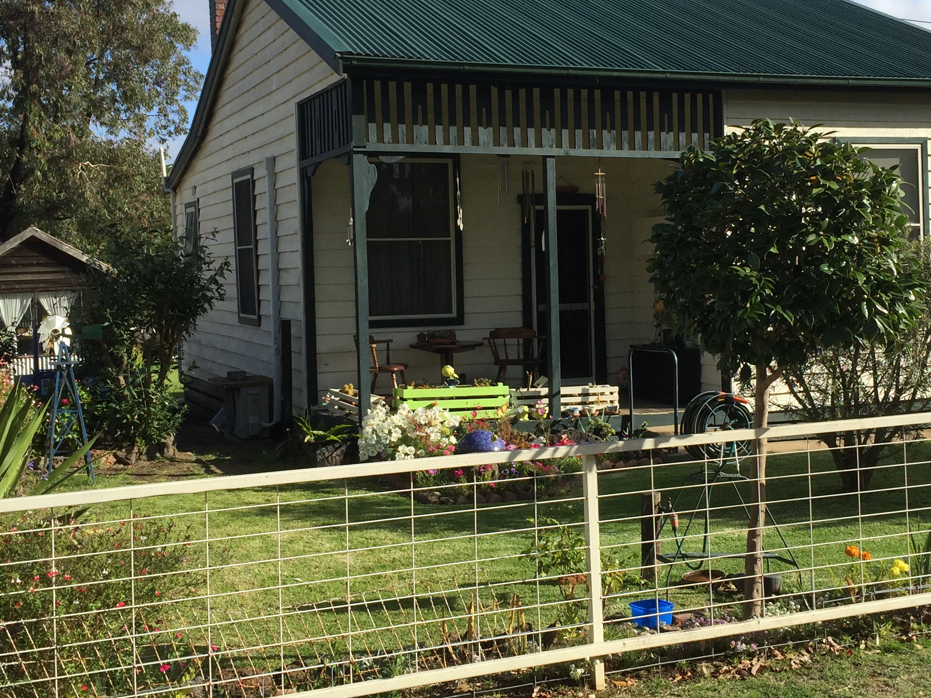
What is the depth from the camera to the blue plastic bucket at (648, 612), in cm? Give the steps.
Opposite edges: (630, 614), (674, 614)
Real size across the line of sight ≈ 21.5 cm
Size in the image = 674 - 630 = 44 px
Focal length ≈ 1190 px
Distance = focal length × real size / size in the image = 1190 × 21.5 / 44 = 581.5 cm
